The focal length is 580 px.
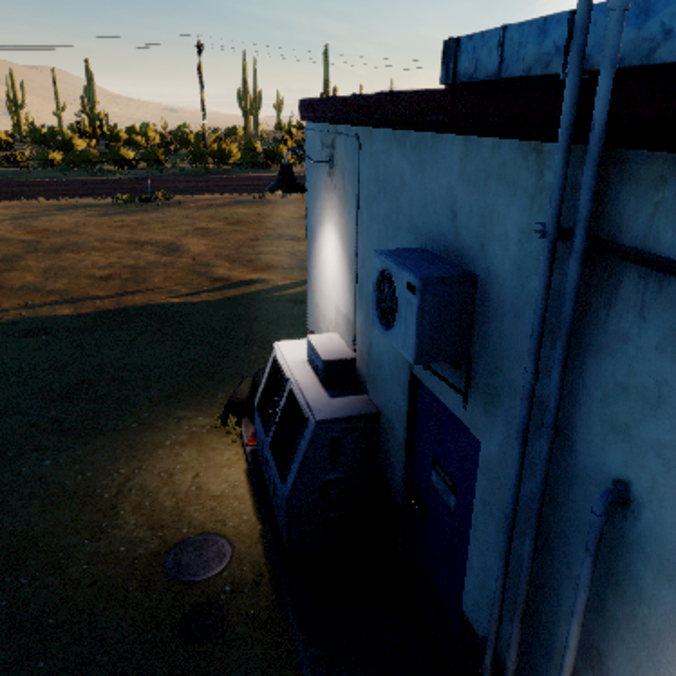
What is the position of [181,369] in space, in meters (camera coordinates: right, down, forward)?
(-2.75, 0.55, 10.32)

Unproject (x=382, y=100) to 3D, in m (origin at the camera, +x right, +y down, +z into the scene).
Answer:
(0.35, -1.85, 4.46)

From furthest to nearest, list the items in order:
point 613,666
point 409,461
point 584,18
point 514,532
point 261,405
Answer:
point 261,405 → point 409,461 → point 514,532 → point 613,666 → point 584,18

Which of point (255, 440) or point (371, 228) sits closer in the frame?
point (371, 228)

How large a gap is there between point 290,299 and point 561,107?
471 inches

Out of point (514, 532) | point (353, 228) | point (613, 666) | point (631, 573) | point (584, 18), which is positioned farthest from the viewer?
point (353, 228)

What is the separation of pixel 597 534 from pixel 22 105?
78960 millimetres

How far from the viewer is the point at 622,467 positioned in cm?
244

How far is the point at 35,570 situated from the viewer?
5906 millimetres

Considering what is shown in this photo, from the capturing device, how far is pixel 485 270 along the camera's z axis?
11.1 feet

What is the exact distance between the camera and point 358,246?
5640 mm

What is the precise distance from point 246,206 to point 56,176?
17498 millimetres

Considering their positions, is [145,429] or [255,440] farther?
[145,429]

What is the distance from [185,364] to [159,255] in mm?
8748

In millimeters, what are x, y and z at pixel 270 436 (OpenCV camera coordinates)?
(-731, 1074, 6357)

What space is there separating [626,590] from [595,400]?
82 centimetres

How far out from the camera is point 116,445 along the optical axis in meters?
8.05

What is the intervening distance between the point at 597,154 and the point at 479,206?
3.71 ft

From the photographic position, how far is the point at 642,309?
226 centimetres

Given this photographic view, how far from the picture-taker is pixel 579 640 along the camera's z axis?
2.70 m

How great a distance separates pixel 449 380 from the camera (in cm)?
398

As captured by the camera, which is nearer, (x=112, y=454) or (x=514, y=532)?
(x=514, y=532)

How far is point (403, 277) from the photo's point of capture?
138 inches
